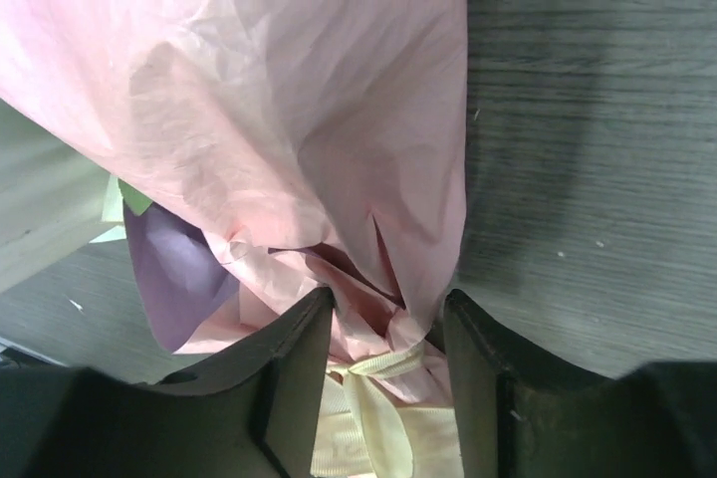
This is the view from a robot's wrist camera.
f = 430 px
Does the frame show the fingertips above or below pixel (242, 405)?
above
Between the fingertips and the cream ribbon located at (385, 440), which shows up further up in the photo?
the fingertips
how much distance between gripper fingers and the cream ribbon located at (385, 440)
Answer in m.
0.06 m
